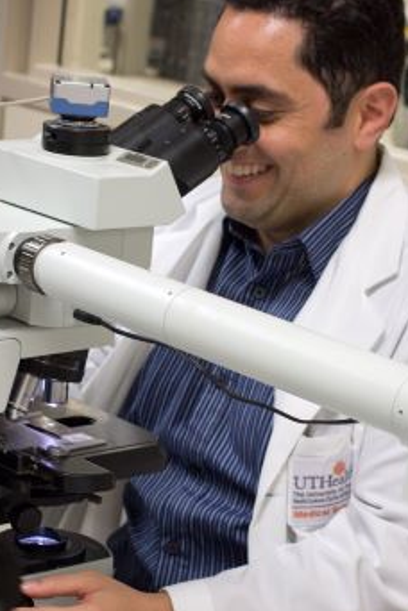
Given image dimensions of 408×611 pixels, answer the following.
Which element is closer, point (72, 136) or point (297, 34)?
point (72, 136)

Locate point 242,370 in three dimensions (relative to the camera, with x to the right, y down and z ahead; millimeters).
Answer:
(28, 48, 1085)

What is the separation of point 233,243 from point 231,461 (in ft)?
1.19

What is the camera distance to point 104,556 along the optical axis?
1.58 m

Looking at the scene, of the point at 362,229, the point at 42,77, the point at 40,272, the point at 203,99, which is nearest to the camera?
the point at 40,272

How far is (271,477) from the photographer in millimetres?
1749

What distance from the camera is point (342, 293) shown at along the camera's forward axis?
6.06 feet

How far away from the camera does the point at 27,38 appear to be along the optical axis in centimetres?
343

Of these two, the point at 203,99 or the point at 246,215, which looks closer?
the point at 203,99

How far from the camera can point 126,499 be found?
75.9 inches

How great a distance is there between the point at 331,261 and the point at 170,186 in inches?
20.8

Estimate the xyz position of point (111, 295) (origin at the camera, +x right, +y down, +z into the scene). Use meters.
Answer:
(-0.07, -0.01, 1.17)

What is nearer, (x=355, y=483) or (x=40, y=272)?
(x=40, y=272)

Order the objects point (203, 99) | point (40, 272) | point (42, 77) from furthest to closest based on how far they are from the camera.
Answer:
point (42, 77), point (203, 99), point (40, 272)

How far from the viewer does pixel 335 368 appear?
102 cm

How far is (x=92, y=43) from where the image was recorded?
11.4 ft

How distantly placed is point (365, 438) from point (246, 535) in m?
0.20

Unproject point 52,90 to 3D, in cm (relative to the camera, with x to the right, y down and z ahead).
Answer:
(-14, -20, 140)

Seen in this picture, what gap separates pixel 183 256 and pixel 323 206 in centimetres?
22

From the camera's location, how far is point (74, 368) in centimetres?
143

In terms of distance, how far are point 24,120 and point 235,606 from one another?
1.94 meters

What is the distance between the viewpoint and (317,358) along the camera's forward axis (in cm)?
103

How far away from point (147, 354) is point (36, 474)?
561 mm
